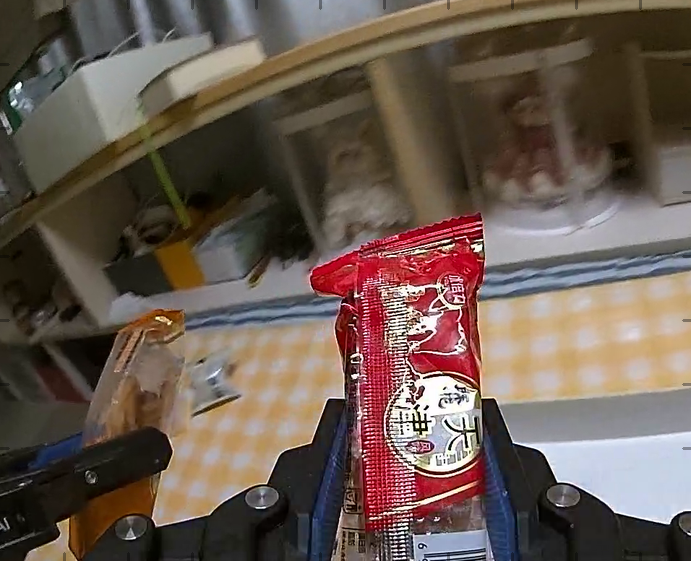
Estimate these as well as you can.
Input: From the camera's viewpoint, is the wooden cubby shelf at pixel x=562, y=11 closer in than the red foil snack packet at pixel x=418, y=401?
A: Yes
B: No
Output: B
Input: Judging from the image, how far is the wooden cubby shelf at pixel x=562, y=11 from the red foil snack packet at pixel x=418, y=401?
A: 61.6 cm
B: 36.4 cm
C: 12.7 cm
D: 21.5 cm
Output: B
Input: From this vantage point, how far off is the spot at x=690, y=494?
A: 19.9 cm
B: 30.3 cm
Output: A
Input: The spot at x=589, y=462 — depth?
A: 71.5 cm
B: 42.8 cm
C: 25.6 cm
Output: C
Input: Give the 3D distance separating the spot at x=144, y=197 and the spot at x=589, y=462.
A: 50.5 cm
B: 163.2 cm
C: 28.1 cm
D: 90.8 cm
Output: D
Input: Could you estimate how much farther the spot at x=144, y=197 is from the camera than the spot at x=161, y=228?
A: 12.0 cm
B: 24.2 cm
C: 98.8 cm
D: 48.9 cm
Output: A
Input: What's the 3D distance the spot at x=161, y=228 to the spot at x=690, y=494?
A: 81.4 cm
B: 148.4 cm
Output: A
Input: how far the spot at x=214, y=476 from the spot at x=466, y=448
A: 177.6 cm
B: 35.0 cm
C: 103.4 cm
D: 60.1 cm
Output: B
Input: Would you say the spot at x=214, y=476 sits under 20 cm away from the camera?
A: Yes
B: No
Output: B
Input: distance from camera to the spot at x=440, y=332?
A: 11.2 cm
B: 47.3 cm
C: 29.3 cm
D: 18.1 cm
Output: A
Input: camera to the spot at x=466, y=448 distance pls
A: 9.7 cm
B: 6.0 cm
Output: A
